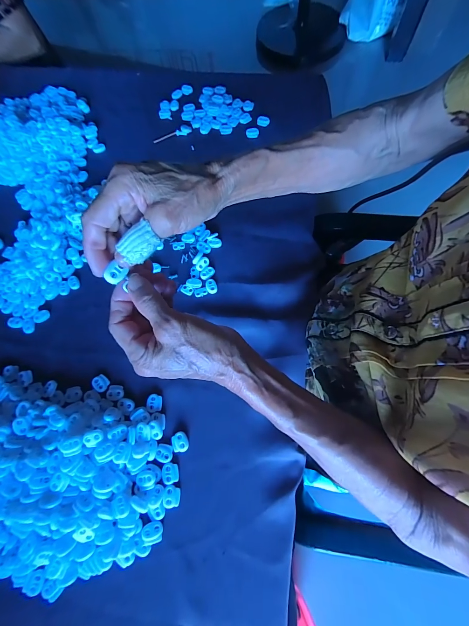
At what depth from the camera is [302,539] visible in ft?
1.042

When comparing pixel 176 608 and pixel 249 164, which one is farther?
pixel 176 608

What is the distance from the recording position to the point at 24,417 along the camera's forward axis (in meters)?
0.336

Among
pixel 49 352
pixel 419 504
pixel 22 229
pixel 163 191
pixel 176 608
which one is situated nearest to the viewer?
pixel 163 191

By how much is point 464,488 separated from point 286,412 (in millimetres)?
117

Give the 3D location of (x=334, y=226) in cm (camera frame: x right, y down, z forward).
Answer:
(16.2, -13.9, 46.0)

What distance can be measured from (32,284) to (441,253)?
19.55 inches

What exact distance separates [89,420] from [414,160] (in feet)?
1.526

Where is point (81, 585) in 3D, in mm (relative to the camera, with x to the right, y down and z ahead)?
(-159, 282, 294)

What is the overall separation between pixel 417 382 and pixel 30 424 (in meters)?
0.412

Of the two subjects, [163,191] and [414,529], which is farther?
[414,529]

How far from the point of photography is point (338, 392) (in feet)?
1.044

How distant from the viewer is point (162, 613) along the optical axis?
11.27 inches

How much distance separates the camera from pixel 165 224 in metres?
0.204

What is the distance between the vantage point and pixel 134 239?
209mm

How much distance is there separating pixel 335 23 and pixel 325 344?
1.923 m

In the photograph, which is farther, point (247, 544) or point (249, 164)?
point (247, 544)

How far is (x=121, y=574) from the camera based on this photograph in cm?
29.5

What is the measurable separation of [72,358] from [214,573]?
300 millimetres

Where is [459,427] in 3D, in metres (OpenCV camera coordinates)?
(0.156, 0.080, 0.197)

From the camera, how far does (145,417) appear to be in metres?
0.343

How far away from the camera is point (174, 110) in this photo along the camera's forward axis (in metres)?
0.537

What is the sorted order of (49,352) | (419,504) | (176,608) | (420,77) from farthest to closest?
(420,77) → (49,352) → (176,608) → (419,504)
